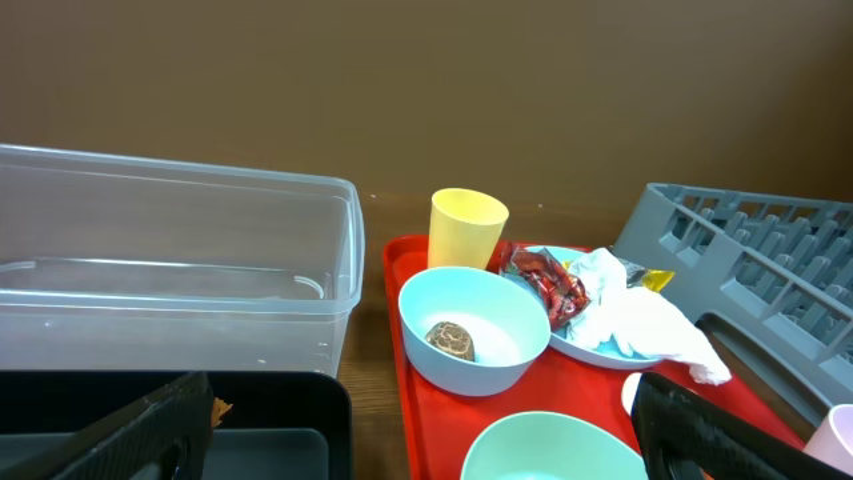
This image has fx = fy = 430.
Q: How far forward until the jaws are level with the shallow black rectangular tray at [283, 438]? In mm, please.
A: Approx. 114 mm
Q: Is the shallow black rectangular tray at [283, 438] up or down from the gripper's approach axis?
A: Down
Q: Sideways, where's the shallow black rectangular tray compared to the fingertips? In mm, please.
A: Left by 88 mm
